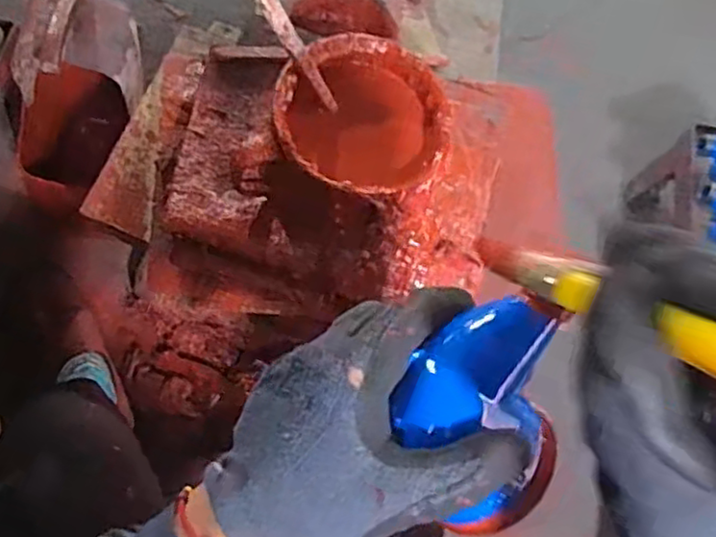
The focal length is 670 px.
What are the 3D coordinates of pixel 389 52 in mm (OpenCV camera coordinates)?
(22, -179, 586)

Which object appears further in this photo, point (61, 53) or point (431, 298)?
point (61, 53)

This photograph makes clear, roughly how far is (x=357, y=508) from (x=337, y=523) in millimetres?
11

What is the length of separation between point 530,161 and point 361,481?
0.526 meters

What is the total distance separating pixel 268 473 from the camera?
28.4cm

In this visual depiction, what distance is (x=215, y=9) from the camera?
4.272 feet

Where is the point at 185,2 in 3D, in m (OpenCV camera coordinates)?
(-0.332, -0.503, 1.260)

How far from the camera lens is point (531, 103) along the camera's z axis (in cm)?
77.9

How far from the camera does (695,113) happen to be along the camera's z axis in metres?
1.297

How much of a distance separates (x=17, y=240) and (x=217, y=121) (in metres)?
0.452

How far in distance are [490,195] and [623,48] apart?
884 millimetres

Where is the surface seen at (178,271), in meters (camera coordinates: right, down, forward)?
(-0.172, 0.003, 0.618)

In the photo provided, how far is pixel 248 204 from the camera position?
61.3cm

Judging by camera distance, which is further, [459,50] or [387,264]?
[459,50]

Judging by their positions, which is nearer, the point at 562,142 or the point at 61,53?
the point at 61,53

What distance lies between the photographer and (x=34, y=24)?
0.740 metres

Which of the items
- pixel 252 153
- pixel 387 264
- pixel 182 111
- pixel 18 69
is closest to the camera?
pixel 252 153

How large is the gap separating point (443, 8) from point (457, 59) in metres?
0.099

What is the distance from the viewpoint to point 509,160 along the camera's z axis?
28.37 inches

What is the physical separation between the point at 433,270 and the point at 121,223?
32.2 centimetres

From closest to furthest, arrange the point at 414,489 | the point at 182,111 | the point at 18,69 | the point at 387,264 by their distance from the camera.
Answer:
1. the point at 414,489
2. the point at 387,264
3. the point at 182,111
4. the point at 18,69

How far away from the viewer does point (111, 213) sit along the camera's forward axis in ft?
2.209

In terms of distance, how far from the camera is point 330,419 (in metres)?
0.285
